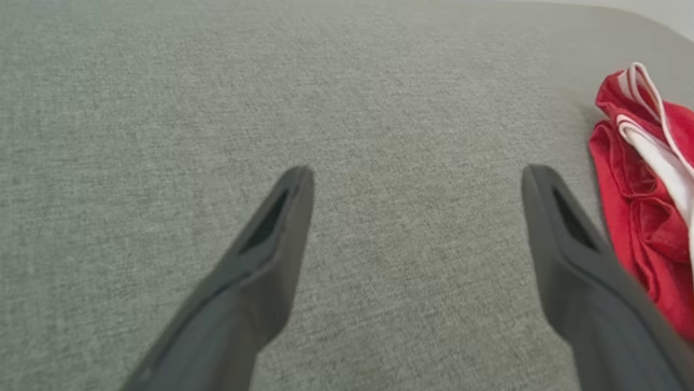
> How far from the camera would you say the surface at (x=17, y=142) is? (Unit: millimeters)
187 mm
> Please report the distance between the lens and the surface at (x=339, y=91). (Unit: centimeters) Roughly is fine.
26 cm
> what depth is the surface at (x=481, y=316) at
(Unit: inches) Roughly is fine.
7 in
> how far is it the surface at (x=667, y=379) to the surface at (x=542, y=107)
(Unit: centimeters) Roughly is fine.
25 cm
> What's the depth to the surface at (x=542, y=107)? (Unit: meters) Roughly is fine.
0.29 m
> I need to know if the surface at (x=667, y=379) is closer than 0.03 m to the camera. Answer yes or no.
no
